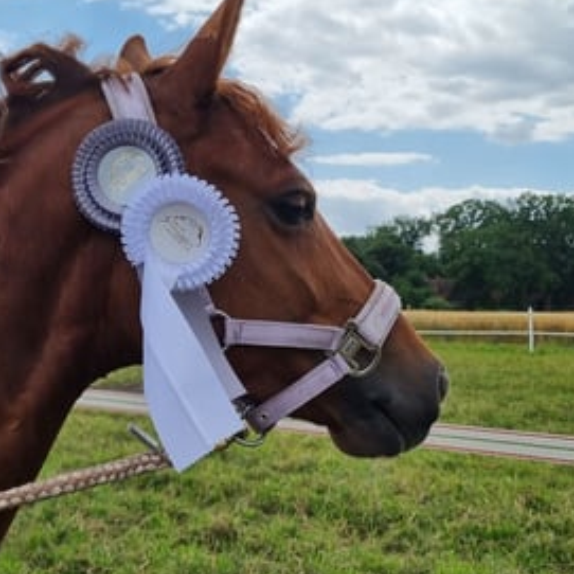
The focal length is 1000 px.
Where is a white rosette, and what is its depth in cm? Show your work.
Position in the image: (170, 342)
Edge pixels: (172, 174), (189, 464)
Apparent span = sqrt((189 - 172)**2 + (464 - 174)**2) = 290 px
True span ~ 35.7 cm
Distance = focal length * true span / apparent span = 1000 * 35.7 / 290 = 123.1 cm
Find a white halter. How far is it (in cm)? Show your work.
Position in the image: (181, 291)
Edge pixels: (104, 79), (278, 418)
Apparent span = sqrt((278 - 104)**2 + (418 - 79)**2) = 381 px
True span ~ 47.2 cm
Distance = focal length * true span / apparent span = 1000 * 47.2 / 381 = 123.9 cm
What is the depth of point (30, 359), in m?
1.195
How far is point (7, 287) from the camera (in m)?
1.190
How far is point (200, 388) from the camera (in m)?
1.228
